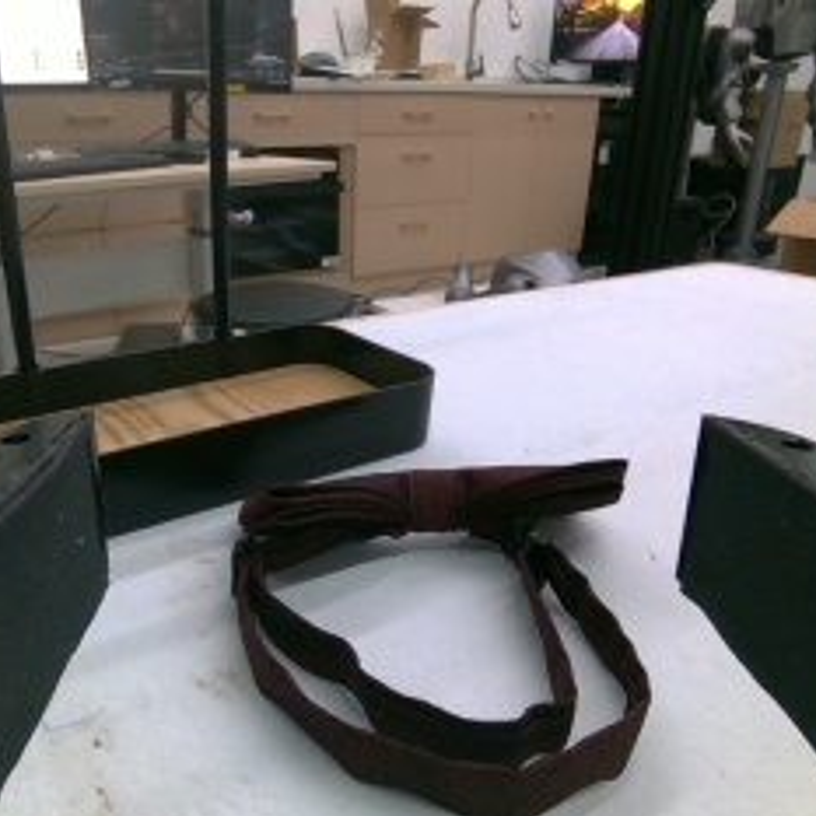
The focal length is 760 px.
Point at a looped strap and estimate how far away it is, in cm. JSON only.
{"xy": [495, 768], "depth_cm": 14.8}
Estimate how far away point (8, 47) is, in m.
1.530
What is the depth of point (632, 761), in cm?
16.8
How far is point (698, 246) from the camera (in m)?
3.334
